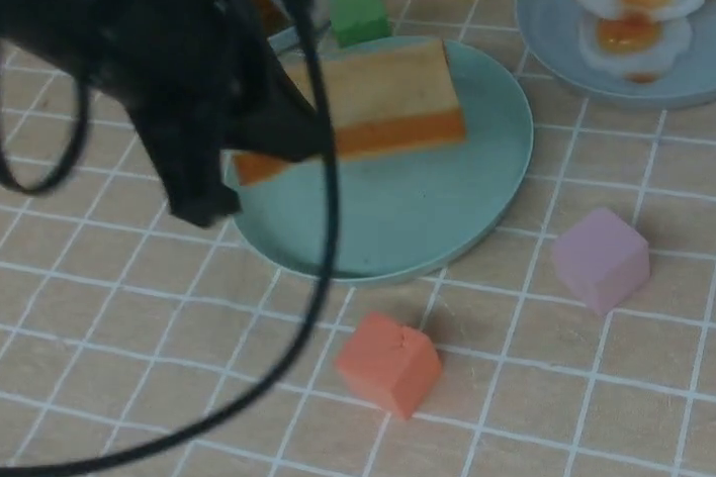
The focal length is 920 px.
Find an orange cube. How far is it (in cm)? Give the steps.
Position in the image: (389, 363)
Edge pixels: (350, 337), (429, 390)
Apparent size = √((429 − 350)² + (390 − 337)²) = 95 px
Real size ≈ 4.9 cm
Depth = focal length × real size / apparent size = 920 × 4.9 / 95 = 47.5 cm
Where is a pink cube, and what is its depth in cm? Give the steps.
Position in the image: (601, 249)
Edge pixels: (571, 228), (633, 291)
Apparent size = √((633 − 571)² + (291 − 228)²) = 88 px
Real size ≈ 4.6 cm
Depth = focal length × real size / apparent size = 920 × 4.6 / 88 = 48.1 cm
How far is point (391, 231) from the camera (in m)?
0.528
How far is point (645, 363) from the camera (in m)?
0.457
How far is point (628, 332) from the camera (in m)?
0.468
